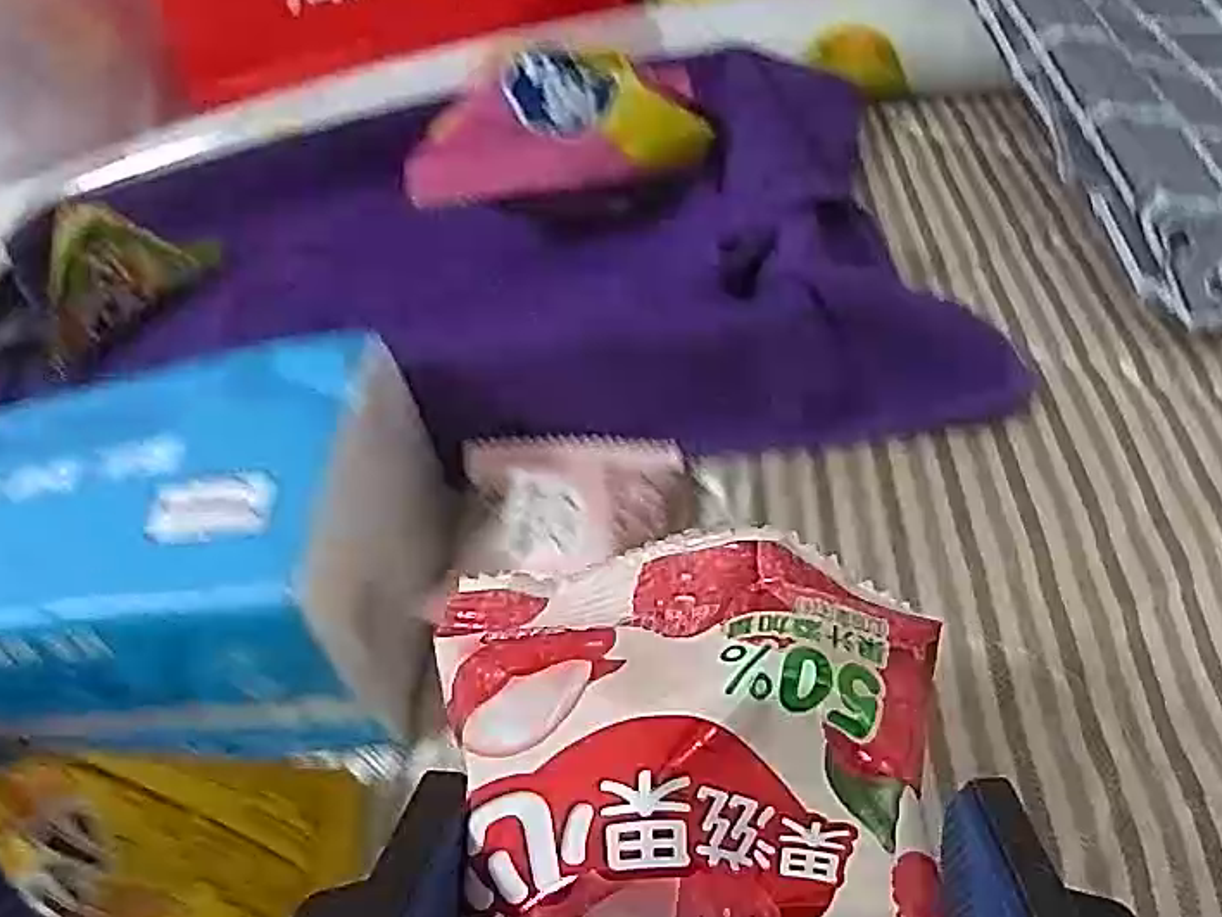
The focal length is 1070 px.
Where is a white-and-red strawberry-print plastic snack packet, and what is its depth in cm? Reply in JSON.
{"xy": [691, 729], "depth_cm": 11.0}
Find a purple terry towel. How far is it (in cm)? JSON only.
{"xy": [739, 316], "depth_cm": 25.4}
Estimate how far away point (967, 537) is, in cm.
24.4
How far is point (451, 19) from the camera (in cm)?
43.9
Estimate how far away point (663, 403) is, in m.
0.264
